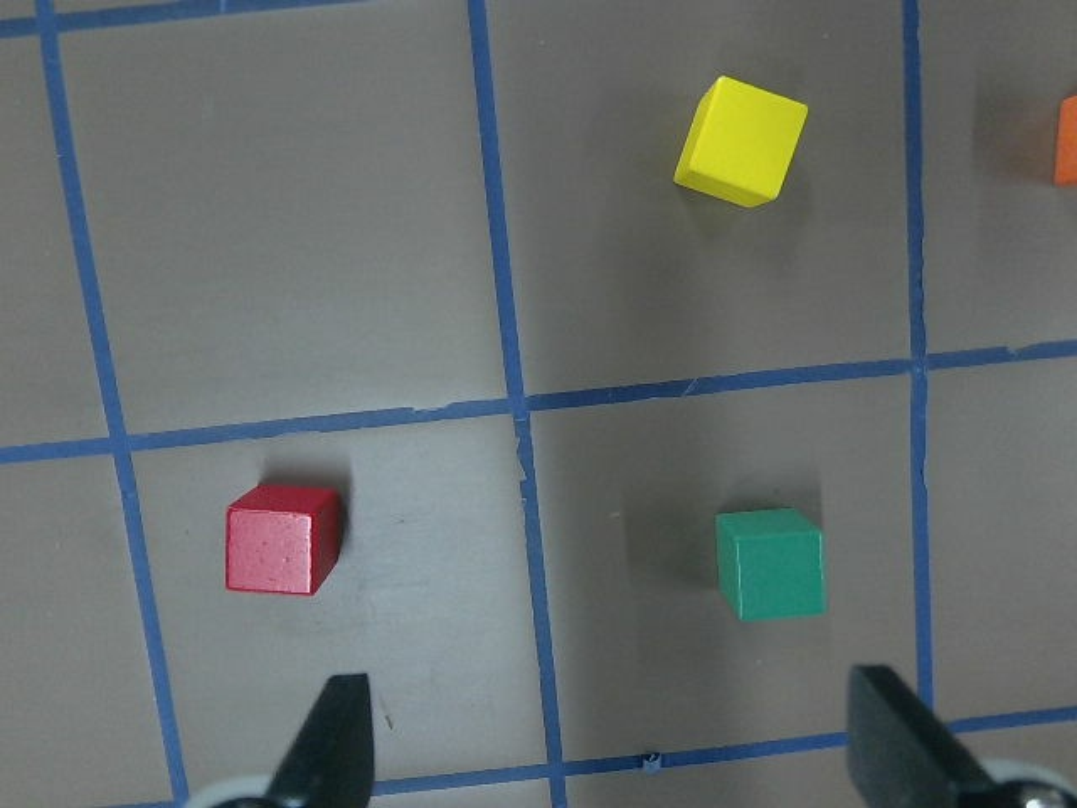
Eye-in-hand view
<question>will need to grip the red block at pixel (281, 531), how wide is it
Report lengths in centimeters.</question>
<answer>6.5 centimeters</answer>
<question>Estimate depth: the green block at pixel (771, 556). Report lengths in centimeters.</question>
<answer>43.1 centimeters</answer>
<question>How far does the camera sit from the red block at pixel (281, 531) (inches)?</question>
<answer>16.6 inches</answer>
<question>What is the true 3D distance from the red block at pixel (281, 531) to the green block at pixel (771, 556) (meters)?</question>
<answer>0.268 meters</answer>
